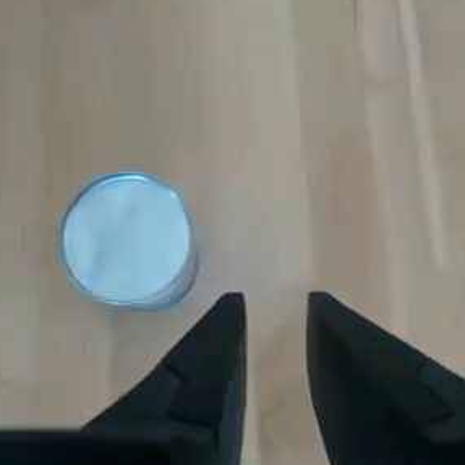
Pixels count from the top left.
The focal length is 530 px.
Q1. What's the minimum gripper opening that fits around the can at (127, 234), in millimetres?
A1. approximately 67 mm

